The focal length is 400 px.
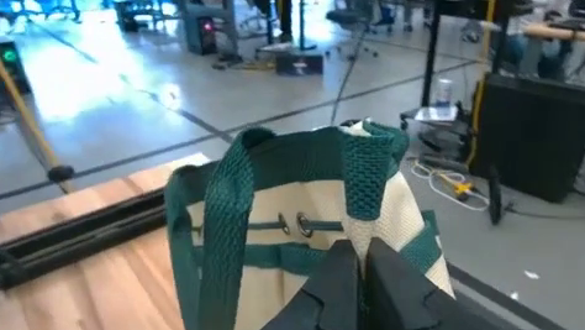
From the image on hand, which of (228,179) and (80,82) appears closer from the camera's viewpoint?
(228,179)

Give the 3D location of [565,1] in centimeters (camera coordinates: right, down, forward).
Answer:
(161.9, -96.3, 231.2)

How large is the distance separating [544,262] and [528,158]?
2.133 ft

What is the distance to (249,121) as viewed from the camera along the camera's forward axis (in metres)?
3.24

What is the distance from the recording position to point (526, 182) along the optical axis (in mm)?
2152

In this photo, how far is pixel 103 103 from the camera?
3709 millimetres

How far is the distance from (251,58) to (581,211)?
377.5 centimetres

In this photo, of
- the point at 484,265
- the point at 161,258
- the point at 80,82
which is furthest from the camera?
the point at 80,82

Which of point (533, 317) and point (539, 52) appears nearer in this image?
point (533, 317)

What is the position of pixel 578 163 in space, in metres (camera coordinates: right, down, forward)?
(1.462, -0.007, 1.954)

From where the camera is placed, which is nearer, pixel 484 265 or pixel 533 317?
pixel 533 317

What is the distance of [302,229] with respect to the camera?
127mm

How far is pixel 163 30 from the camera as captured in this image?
5.95 meters

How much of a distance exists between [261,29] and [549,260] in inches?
173.73

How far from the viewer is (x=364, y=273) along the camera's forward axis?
8.8cm

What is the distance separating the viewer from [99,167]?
2635 millimetres

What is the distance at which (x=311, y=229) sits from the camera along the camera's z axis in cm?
12.5

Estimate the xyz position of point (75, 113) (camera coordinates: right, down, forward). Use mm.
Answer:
(-1812, -429, 3500)

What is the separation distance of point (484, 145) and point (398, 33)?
4140mm

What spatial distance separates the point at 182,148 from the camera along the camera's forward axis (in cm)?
283.1

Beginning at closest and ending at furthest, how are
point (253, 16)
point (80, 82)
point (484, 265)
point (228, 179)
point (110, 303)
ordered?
point (228, 179) → point (110, 303) → point (484, 265) → point (80, 82) → point (253, 16)

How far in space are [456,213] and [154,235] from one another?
179.7 cm

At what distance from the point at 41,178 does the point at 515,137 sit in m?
2.78
